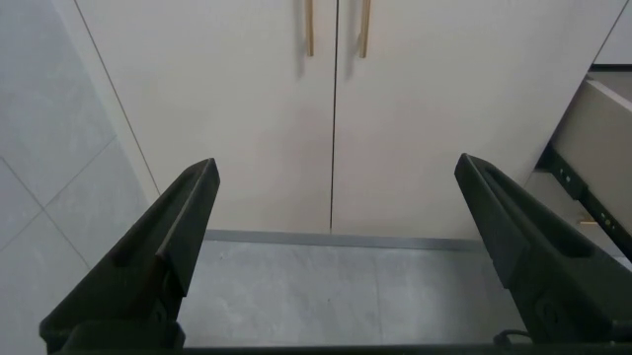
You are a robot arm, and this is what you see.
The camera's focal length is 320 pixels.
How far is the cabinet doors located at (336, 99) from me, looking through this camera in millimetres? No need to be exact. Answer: 543 mm
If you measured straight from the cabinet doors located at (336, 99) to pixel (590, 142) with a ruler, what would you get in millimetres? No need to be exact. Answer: 406 mm
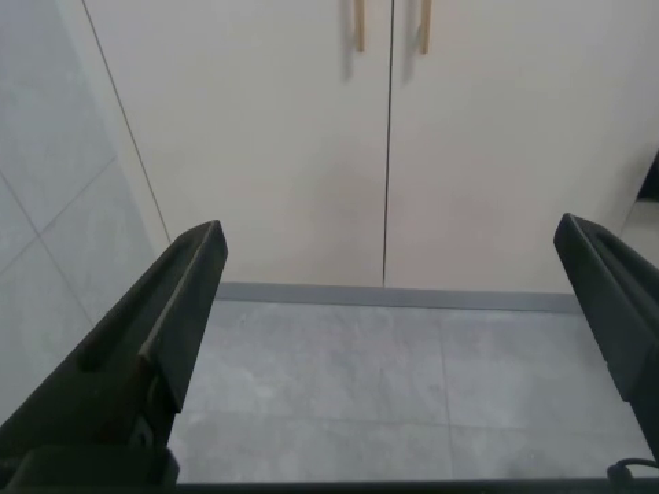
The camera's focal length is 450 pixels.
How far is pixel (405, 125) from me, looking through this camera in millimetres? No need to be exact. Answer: 631 mm
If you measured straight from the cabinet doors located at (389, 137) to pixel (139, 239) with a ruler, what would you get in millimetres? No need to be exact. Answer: 465 mm
